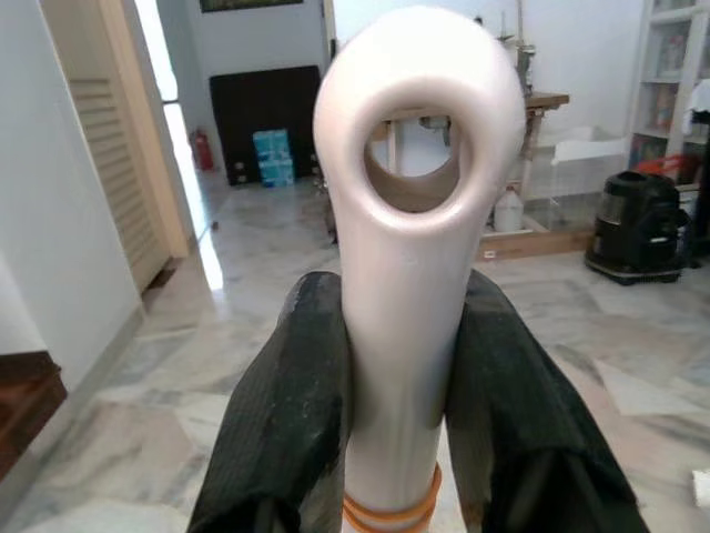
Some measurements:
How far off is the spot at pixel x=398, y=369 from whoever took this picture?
0.074 metres
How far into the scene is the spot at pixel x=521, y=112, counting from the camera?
0.069 metres
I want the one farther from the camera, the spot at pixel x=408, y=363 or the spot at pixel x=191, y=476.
the spot at pixel x=191, y=476
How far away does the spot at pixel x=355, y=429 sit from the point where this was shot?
0.078 metres
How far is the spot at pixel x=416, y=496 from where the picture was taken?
0.100 metres
